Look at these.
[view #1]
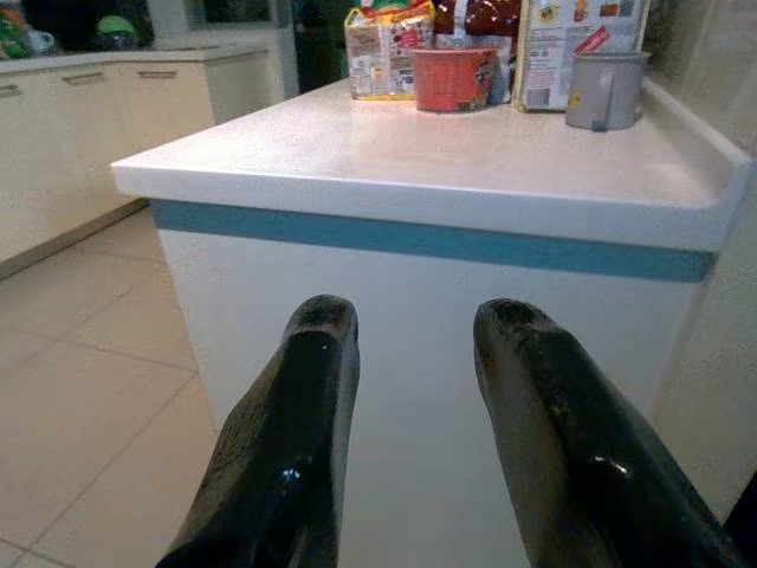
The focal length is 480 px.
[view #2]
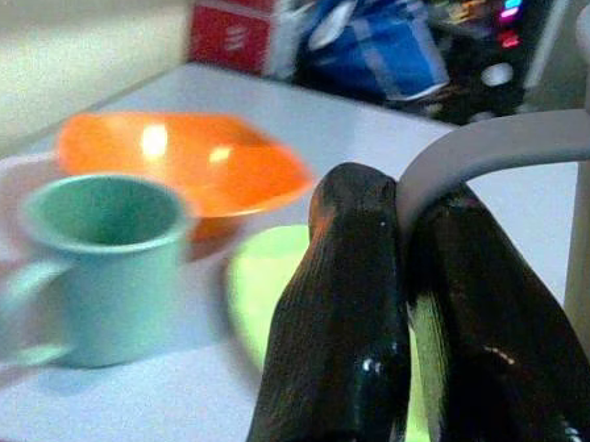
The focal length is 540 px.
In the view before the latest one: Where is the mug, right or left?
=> right
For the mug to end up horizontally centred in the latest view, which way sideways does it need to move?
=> right
